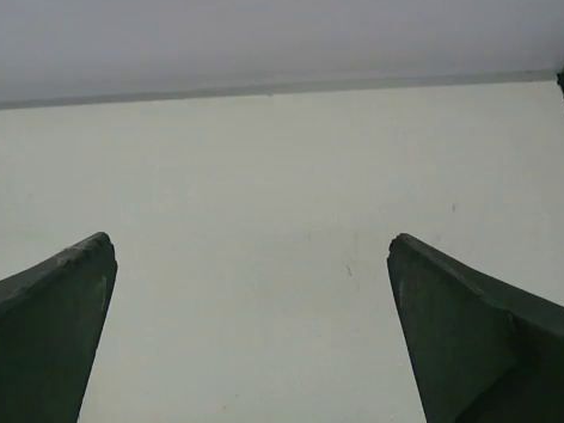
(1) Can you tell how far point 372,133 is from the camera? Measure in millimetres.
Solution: 634 millimetres from the camera.
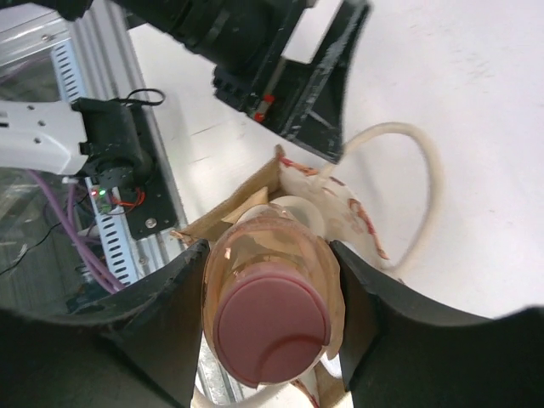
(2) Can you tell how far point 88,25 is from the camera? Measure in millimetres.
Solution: 526 millimetres from the camera.
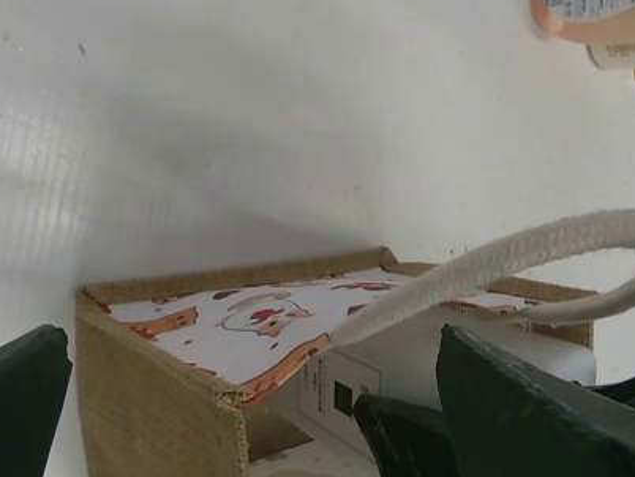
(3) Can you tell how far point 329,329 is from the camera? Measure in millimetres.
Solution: 226 millimetres from the camera.
